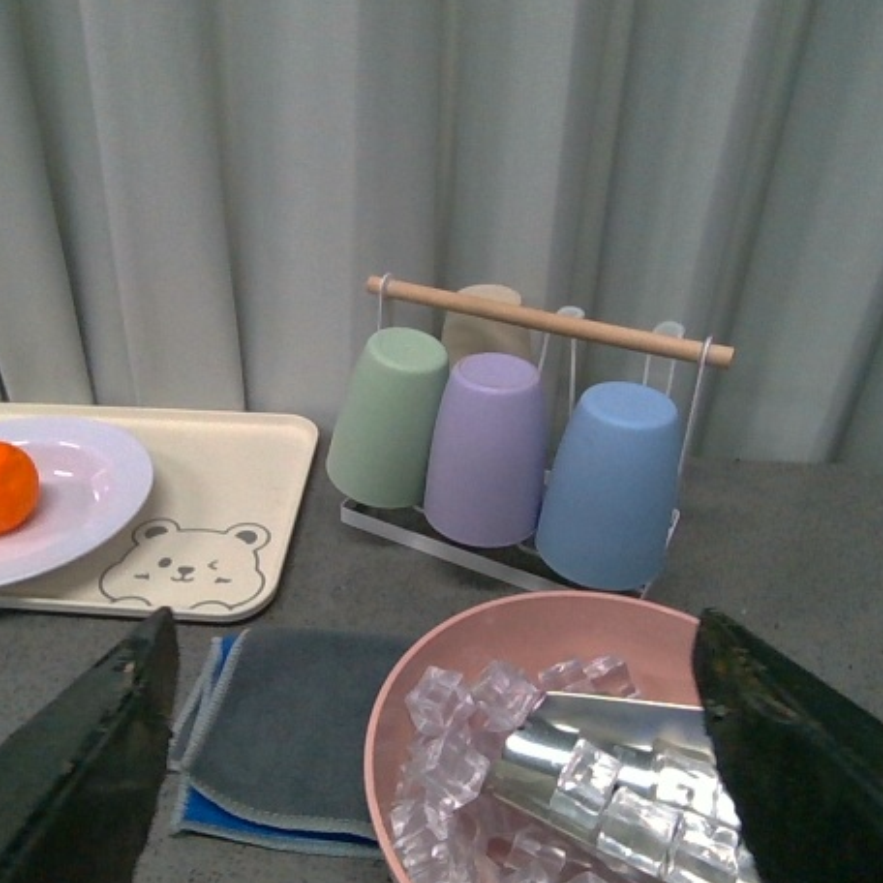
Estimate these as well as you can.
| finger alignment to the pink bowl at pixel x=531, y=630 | 3 in to the right, then 8 in down |
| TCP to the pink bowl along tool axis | 8 in |
